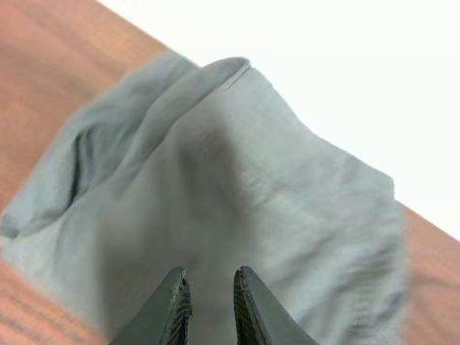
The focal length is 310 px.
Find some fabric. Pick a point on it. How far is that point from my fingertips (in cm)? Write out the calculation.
Where the fingertips would meet: at (209, 283), depth ≈ 9.5 cm
Fabric: at (185, 178), depth ≈ 24.2 cm
Forward = object depth - fingertip depth = 24.2 - 9.5 = 14.7 cm
Right of the fingertips ≈ -2.0 cm
Down from the fingertips ≈ -3.0 cm
Distance = sqrt(forward^2 + right^2 + down^2) = sqrt(14.7^2 + (-2.0)^2 + (-3.0)^2) = 15.1 cm
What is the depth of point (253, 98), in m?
0.286
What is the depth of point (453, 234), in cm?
35.8
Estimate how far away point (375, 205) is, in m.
0.303
